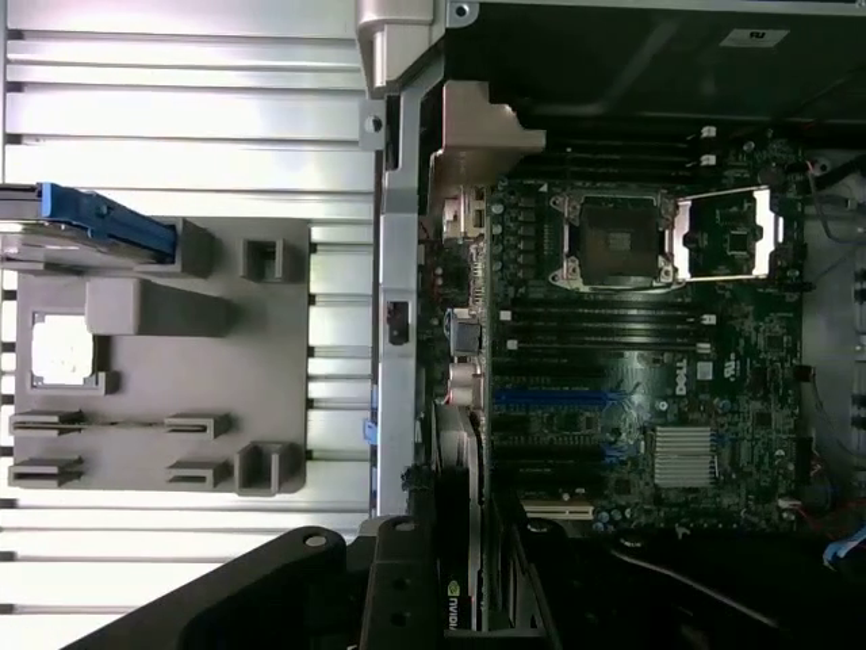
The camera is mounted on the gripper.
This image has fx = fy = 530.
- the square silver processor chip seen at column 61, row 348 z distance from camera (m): 0.381
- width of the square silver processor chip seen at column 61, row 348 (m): 0.046
